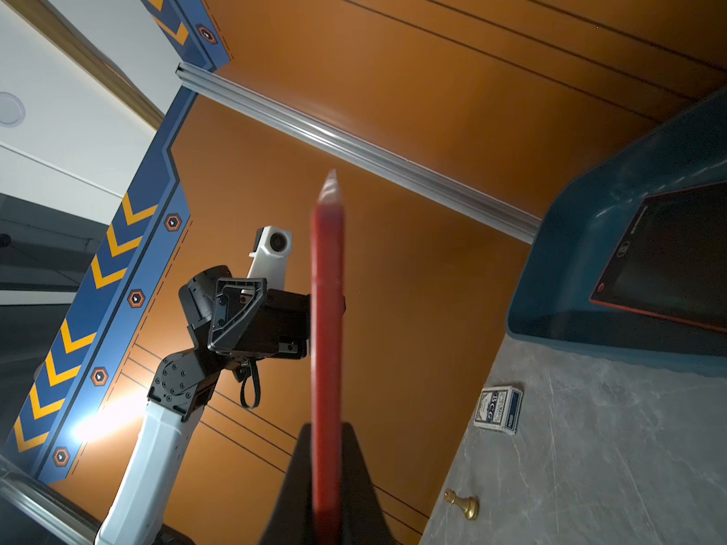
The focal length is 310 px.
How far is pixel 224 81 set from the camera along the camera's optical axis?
2.343 ft

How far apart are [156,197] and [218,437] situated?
1.856 feet

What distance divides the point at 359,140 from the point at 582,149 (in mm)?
420

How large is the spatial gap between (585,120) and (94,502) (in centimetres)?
118.4

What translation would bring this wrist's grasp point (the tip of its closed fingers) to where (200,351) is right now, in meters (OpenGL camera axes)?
(-0.192, -0.042, -0.262)

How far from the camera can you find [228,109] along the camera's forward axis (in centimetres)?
74.0

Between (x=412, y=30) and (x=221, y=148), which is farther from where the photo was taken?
(x=221, y=148)

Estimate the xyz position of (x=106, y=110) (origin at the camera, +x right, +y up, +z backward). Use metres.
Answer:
(-1.417, 0.834, -1.503)

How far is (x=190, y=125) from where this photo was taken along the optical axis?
2.402 ft

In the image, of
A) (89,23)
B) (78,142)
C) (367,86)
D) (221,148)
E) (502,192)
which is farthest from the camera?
(78,142)

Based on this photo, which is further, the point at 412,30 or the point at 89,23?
the point at 89,23

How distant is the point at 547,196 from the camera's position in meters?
0.628

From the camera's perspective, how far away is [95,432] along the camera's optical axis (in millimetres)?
674

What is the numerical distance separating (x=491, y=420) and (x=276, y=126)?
0.737 metres

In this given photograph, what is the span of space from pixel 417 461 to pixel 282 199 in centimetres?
63.8

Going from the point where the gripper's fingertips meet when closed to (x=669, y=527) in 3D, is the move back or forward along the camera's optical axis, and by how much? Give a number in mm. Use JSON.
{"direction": "forward", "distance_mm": 185}

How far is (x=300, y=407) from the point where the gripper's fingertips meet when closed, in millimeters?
661

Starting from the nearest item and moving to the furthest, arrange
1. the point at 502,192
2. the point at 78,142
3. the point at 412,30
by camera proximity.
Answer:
1. the point at 412,30
2. the point at 502,192
3. the point at 78,142

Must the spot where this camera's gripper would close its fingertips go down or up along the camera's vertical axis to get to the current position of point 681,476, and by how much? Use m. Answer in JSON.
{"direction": "down", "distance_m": 0.107}

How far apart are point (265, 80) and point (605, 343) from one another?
2.412ft

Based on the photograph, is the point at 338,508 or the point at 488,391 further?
the point at 488,391

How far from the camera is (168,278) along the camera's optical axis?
0.705 m

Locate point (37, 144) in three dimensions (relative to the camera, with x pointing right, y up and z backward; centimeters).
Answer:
(-156.6, 57.2, -127.2)

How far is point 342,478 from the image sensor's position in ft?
0.238

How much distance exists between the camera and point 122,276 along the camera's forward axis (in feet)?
2.291

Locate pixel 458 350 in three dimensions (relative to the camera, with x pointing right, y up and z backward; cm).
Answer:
(20.7, -16.2, -72.2)

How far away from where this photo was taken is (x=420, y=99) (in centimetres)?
51.5
